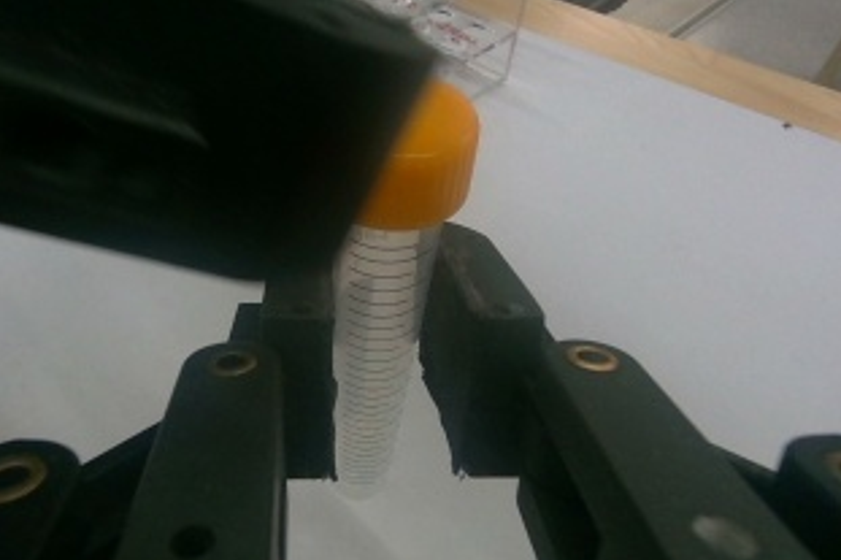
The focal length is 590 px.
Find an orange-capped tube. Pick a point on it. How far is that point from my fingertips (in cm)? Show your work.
Where the fingertips would meet: pixel (381, 312), depth ≈ 11.2 cm
Orange-capped tube: pixel (417, 198), depth ≈ 6.5 cm
Ahead = object depth − fingertip depth = 6.5 − 11.2 = -4.7 cm
Right of the fingertips ≈ 0.0 cm
Down from the fingertips ≈ -1.5 cm
Straight-line distance = √(ahead² + right² + down²) = √((-4.7)² + 0.0² + (-1.5)²) = 4.9 cm
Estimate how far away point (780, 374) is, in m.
0.205
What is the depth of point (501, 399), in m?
0.077
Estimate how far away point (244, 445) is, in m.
0.059
